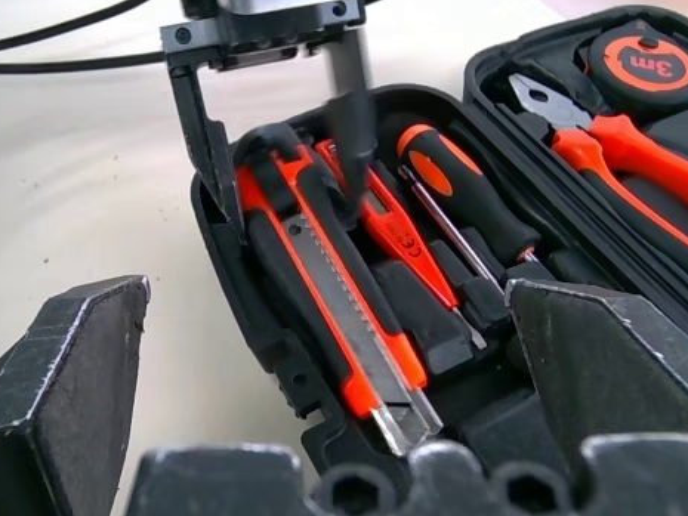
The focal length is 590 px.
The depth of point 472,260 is 0.25 m.
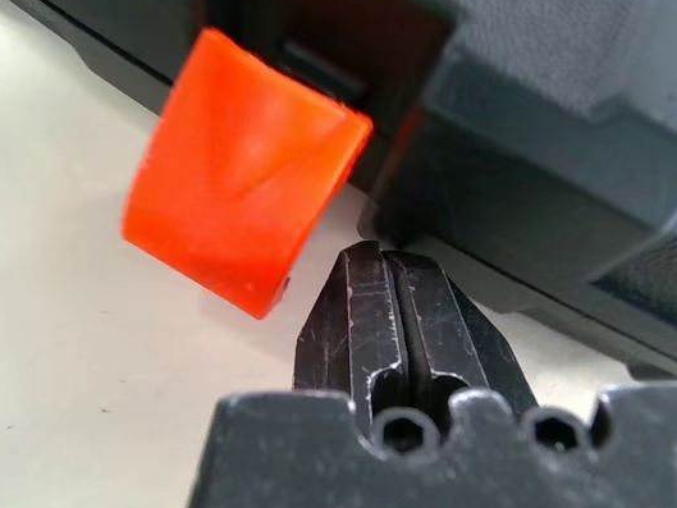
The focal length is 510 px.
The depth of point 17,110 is 0.12 m.
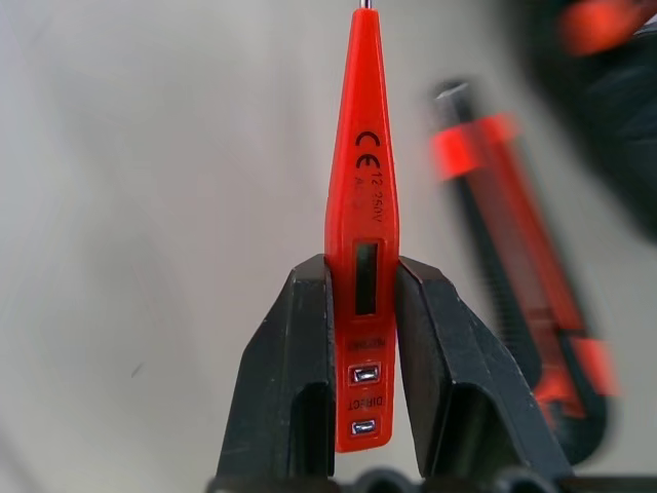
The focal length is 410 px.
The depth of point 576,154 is 0.16 m.
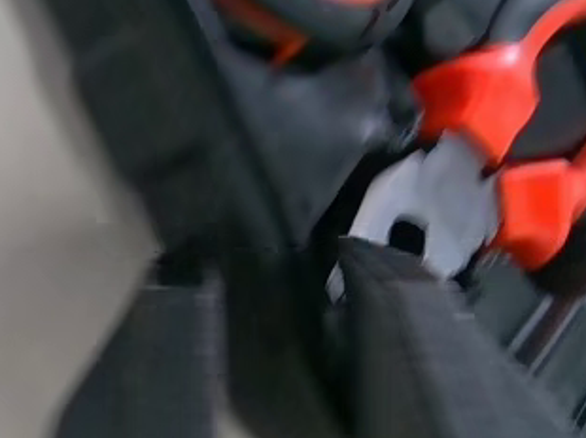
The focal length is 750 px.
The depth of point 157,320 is 0.08 m.
